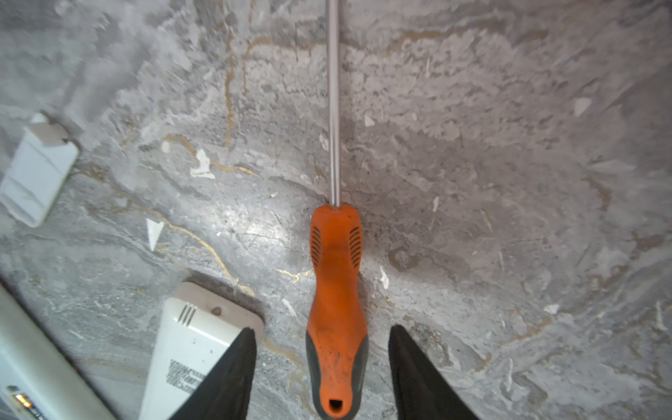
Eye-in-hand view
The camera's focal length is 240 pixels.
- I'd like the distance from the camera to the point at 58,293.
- ~0.152 m
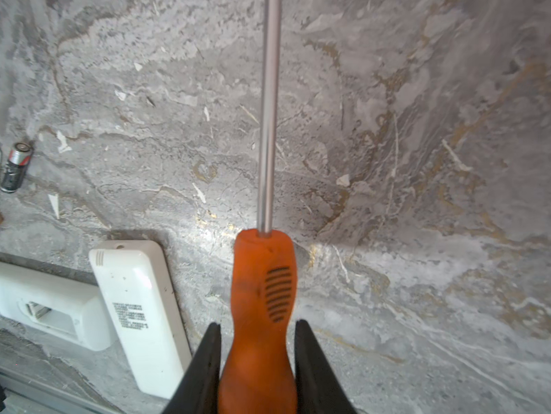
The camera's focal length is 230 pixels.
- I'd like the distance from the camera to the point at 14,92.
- ~0.136 m
